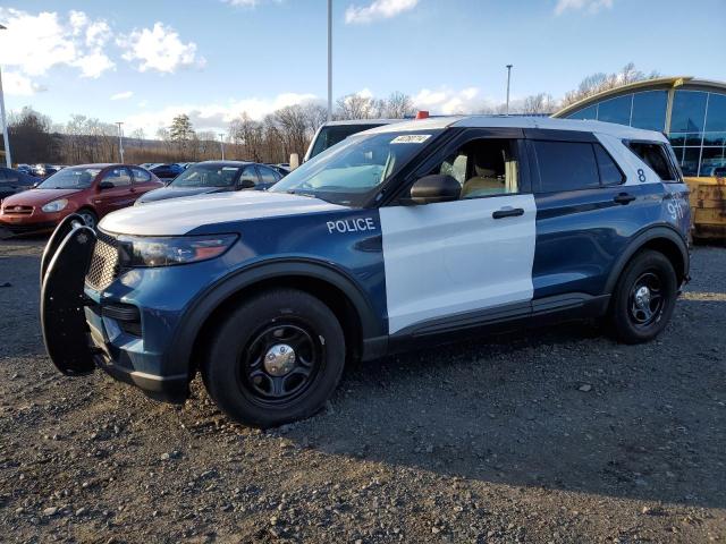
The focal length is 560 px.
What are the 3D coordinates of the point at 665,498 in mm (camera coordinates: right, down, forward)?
(1452, 1087, 2670)

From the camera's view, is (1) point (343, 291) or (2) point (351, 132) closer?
(1) point (343, 291)

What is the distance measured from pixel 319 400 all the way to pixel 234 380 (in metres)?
0.58

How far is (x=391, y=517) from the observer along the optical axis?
2.51m

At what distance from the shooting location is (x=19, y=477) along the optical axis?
2777mm

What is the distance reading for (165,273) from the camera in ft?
9.38

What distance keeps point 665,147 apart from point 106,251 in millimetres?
4681

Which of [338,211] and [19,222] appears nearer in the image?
[338,211]

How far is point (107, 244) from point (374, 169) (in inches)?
68.5

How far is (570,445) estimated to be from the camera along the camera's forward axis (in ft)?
10.3

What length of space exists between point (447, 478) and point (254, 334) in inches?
49.9

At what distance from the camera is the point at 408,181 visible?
11.5ft

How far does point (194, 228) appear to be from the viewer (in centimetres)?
293

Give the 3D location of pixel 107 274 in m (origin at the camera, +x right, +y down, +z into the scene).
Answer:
(-1.42, 0.02, 3.09)

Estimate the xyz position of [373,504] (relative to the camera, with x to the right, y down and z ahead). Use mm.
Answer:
(50, 1091, 2602)

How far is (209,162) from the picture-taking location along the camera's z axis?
11.3 m

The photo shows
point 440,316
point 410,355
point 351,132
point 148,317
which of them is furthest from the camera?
point 351,132

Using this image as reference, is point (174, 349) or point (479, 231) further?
point (479, 231)

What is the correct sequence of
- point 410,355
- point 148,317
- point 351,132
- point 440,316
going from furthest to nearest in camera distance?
point 351,132
point 410,355
point 440,316
point 148,317

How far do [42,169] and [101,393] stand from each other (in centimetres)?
4038

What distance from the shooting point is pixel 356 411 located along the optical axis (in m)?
3.52

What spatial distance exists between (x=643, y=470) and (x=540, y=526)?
0.81 meters

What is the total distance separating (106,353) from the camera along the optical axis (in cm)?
308
